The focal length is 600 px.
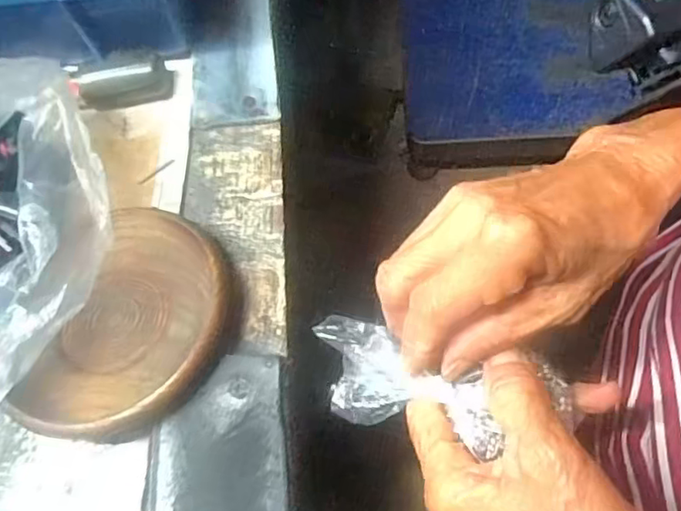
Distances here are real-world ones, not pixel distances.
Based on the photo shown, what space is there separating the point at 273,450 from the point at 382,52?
94.5 centimetres

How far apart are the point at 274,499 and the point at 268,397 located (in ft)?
0.141

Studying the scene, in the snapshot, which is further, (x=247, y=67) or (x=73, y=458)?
(x=247, y=67)

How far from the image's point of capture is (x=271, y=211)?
0.328 meters

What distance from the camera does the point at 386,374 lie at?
0.262m

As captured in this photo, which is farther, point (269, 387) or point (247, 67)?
point (247, 67)

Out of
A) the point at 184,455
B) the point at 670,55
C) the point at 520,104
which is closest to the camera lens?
the point at 670,55

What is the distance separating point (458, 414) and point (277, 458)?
0.080 meters

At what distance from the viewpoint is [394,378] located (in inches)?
10.23

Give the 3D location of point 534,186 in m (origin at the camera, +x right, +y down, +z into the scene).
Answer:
(0.073, -0.026, 0.223)

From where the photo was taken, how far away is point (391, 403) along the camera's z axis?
26.1 cm

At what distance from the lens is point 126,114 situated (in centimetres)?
36.4

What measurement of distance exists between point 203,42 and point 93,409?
0.223m

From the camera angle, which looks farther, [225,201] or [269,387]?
[225,201]

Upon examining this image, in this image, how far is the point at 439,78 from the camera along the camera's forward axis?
3.475ft

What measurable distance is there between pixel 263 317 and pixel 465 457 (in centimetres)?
12.1

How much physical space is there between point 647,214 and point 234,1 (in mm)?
282

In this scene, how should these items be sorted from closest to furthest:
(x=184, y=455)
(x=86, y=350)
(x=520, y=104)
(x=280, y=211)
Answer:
(x=184, y=455) → (x=86, y=350) → (x=280, y=211) → (x=520, y=104)

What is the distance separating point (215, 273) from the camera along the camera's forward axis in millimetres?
286

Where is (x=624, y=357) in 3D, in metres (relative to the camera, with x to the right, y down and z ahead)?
(0.155, 0.056, 0.324)

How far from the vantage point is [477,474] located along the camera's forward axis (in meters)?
0.218

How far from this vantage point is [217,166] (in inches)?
13.56

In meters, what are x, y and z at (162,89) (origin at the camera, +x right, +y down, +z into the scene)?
(-0.105, -0.098, 0.357)
